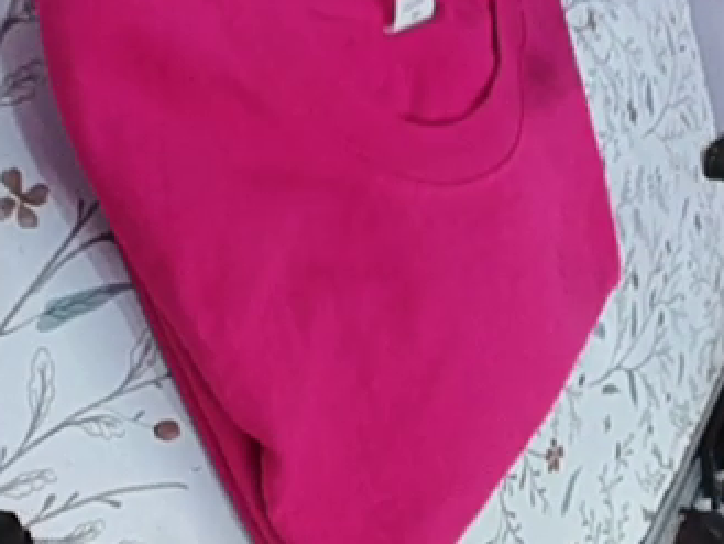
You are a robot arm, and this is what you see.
From this vantage point, how far off is the surface at x=282, y=117?
~19.2cm.
What's the z-distance of the surface at x=454, y=29 from the camera?
~26.3cm.
Quick one: depth of the surface at x=663, y=309?
~49.7cm.
Kindly provide the distance between the surface at x=454, y=29 and the surface at x=687, y=490.
~42.6cm.
Now determine: the surface at x=144, y=115 or the surface at x=403, y=122, which is farther from the camera?
The surface at x=403, y=122.
Range to the surface at x=104, y=18?
~14.8cm.
